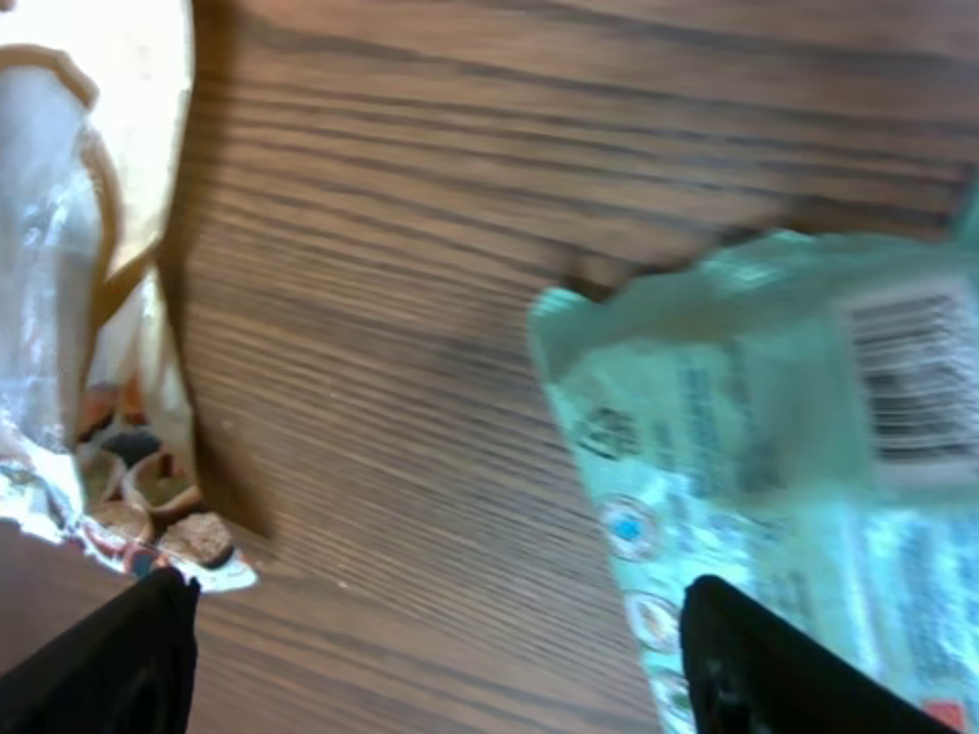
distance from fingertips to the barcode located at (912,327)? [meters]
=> I'd put it at 0.08 m.
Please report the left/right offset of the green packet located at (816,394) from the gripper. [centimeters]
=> Approximately 6 cm to the right.
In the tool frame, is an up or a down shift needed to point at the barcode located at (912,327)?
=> It's up.
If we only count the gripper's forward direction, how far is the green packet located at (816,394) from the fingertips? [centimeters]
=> 2 cm along the approach axis.
